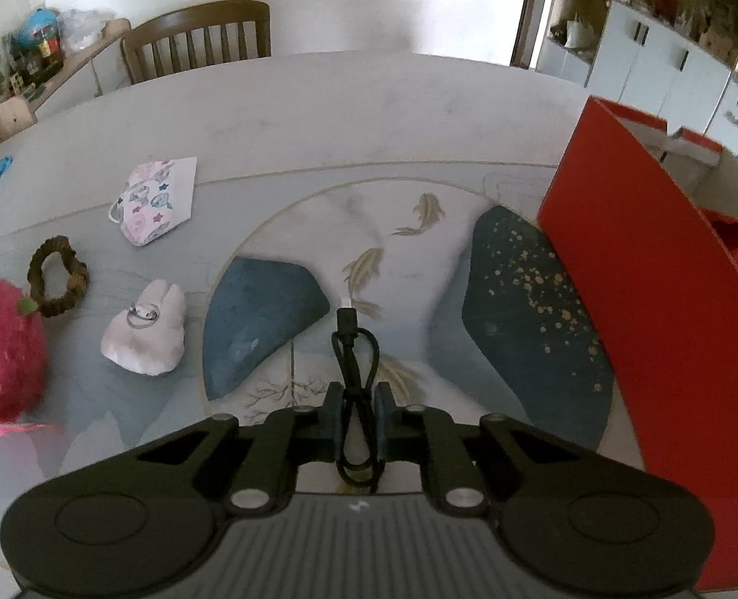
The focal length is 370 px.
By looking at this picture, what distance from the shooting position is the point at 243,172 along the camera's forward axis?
0.874 ft

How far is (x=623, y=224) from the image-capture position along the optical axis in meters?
0.16

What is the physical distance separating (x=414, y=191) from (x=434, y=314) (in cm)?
10.5

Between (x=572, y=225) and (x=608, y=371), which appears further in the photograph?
(x=572, y=225)

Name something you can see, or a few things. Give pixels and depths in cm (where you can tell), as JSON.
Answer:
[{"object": "wooden chair", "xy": [196, 39], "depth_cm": 78.7}, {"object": "brown braided hair tie", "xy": [58, 276]}, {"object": "fuzzy pink toy", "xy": [0, 349]}, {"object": "counter", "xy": [312, 124], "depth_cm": 31.0}, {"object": "small white plush", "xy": [144, 334], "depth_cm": 15.5}, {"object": "looped black USB cable", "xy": [355, 369]}]

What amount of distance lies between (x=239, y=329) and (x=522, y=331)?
0.517 ft

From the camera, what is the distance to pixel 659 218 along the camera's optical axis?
0.14m

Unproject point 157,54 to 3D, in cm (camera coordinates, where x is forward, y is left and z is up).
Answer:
(77.6, 62.2, 73.6)

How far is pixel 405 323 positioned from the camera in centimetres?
19.7

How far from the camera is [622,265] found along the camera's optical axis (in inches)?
6.60

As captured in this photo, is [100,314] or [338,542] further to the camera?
[100,314]

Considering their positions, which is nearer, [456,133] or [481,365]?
[481,365]

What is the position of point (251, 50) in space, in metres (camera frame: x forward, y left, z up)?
(0.847, 0.334, 0.728)

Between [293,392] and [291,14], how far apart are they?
1143 mm

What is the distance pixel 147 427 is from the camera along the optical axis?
6.05 inches

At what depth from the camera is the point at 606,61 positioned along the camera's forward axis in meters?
1.64

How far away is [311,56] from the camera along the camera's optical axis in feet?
1.39

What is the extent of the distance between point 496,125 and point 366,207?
0.20 m
